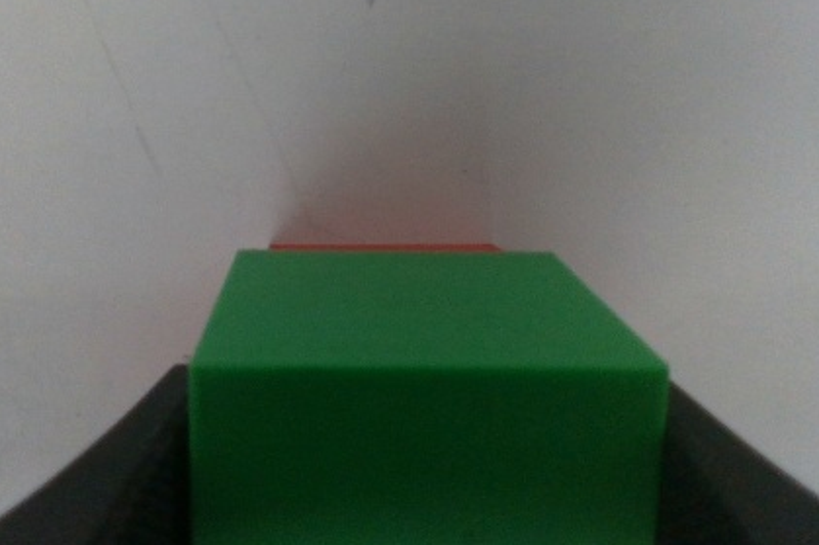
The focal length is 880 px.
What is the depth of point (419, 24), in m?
0.188
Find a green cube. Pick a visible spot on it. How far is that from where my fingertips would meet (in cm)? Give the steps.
Where the fingertips would meet: at (407, 442), depth: about 11.9 cm
Green cube: at (429, 387), depth: about 10.2 cm
Forward = object depth - fingertip depth = 10.2 - 11.9 = -1.7 cm
Right of the fingertips: about 0.2 cm
Down from the fingertips: about -1.1 cm
Straight-line distance = sqrt(forward^2 + right^2 + down^2) = sqrt((-1.7)^2 + 0.2^2 + (-1.1)^2) = 2.0 cm
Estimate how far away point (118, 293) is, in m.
0.190
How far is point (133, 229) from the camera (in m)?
0.188
